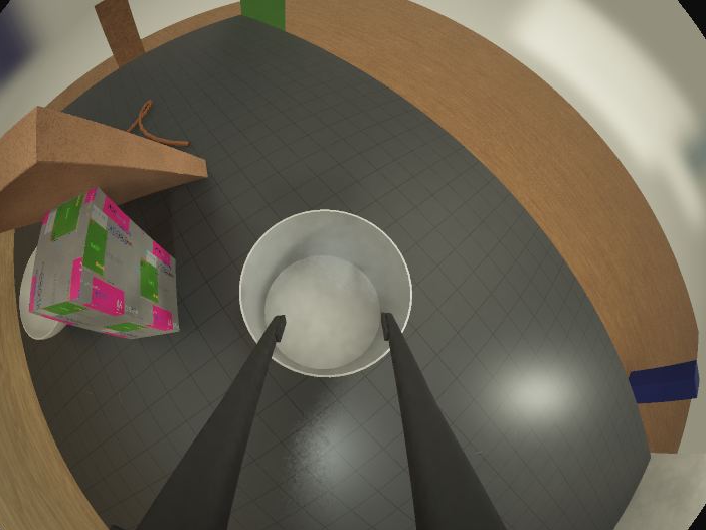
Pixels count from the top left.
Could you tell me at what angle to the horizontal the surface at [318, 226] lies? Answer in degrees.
90
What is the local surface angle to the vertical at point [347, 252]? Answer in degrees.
1
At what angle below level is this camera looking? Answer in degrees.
68
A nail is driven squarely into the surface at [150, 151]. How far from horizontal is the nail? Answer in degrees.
0
